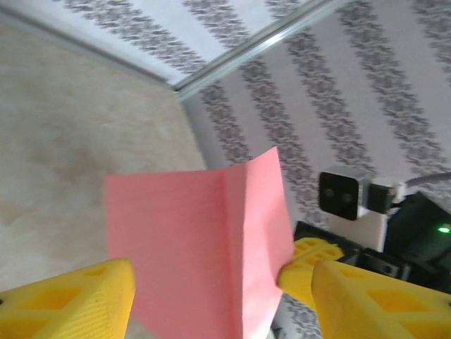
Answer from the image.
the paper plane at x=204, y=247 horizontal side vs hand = Left
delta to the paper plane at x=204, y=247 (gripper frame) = Left 0.5 inches, down 2.2 inches, forward 3.1 inches
